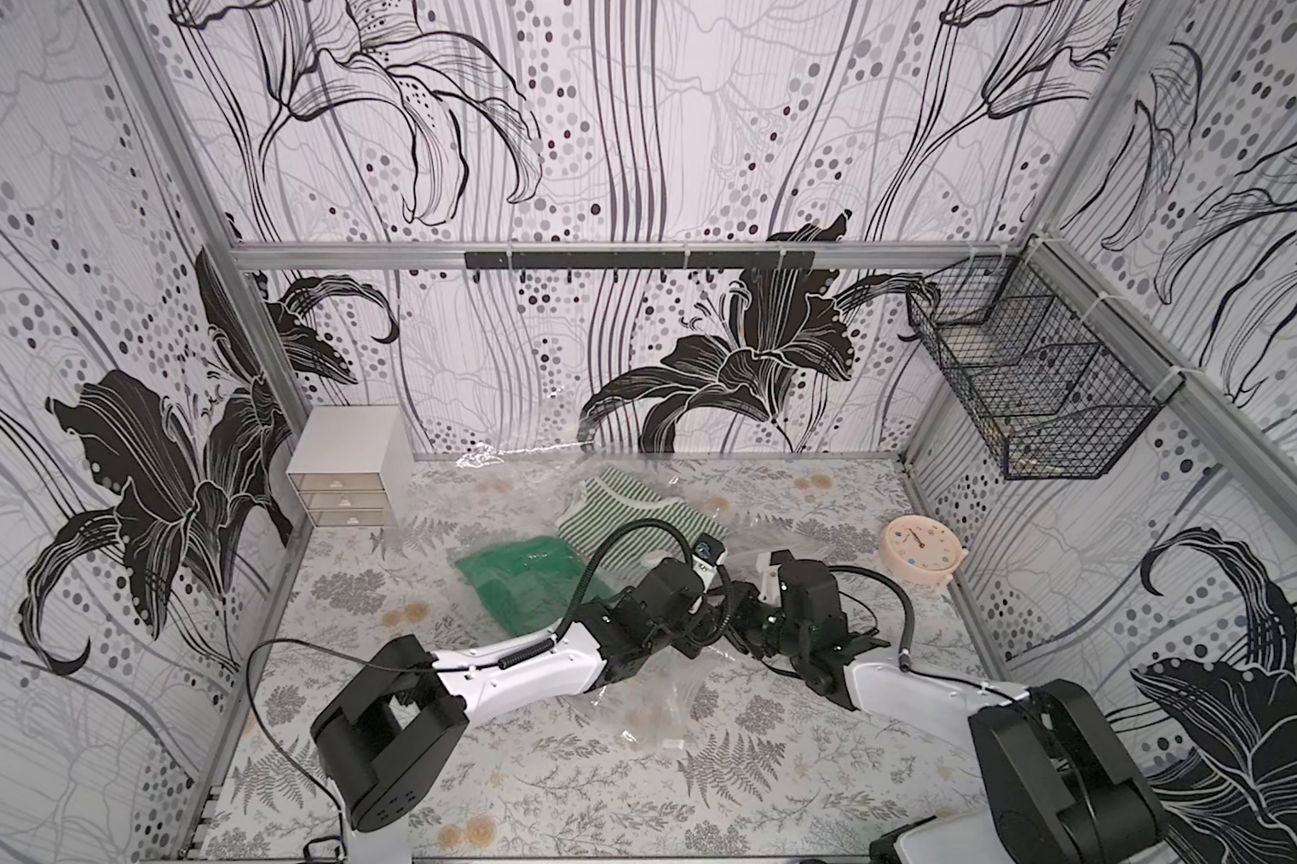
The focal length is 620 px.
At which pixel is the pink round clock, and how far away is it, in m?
(917, 550), 1.058 m
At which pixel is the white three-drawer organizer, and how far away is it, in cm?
(349, 465), 102.5 cm
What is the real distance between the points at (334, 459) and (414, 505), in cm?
17.7
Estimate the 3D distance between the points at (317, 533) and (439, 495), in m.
0.225
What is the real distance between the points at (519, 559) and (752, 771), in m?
0.473
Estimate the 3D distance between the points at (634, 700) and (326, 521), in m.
0.637
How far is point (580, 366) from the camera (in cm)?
112.1
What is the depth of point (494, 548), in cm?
108.2
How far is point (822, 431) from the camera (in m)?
1.234
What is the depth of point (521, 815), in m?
0.821
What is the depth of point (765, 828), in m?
0.805
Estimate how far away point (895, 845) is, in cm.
65.0
